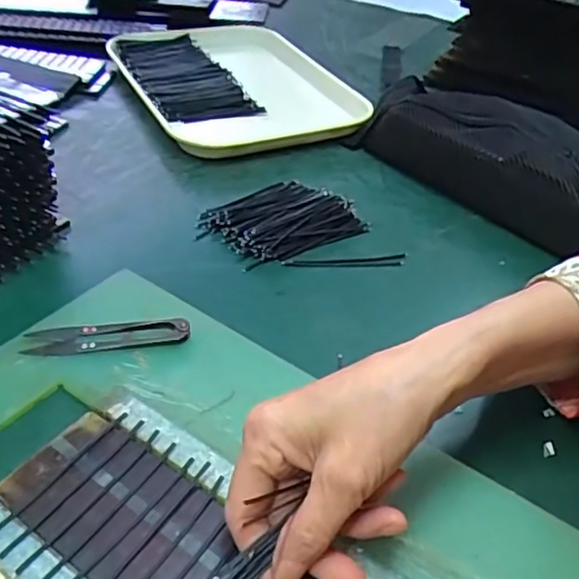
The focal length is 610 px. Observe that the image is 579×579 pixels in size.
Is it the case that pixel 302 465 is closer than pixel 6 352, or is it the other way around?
pixel 302 465

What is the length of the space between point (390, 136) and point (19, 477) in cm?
45.0

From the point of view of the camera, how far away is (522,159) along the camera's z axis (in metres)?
0.514

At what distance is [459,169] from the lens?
21.41 inches

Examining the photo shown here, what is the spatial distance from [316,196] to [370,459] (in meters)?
0.315

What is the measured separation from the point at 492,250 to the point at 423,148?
0.407 ft

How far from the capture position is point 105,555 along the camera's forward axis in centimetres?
28.7

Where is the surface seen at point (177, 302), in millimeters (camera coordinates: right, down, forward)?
(-77, 9, 420)

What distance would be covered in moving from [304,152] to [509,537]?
16.01 inches

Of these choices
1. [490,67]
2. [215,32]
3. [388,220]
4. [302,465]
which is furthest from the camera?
[215,32]

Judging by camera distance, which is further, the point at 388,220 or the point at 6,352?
the point at 388,220

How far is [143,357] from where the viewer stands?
0.379 meters

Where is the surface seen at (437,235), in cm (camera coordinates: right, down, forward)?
(12.8, -4.6, 52.5)

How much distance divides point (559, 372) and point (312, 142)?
357 mm

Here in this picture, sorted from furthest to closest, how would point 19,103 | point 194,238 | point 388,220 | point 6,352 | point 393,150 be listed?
point 393,150 → point 388,220 → point 194,238 → point 19,103 → point 6,352

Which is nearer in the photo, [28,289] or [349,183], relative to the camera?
[28,289]

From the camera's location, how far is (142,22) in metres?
0.752

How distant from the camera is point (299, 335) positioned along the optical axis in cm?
41.4

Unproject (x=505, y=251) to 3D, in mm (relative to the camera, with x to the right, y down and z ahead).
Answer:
(180, -31, 507)

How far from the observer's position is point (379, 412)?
0.260 metres

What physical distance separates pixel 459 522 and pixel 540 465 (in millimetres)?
71

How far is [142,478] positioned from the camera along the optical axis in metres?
0.319

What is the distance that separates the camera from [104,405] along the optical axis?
35.2 centimetres
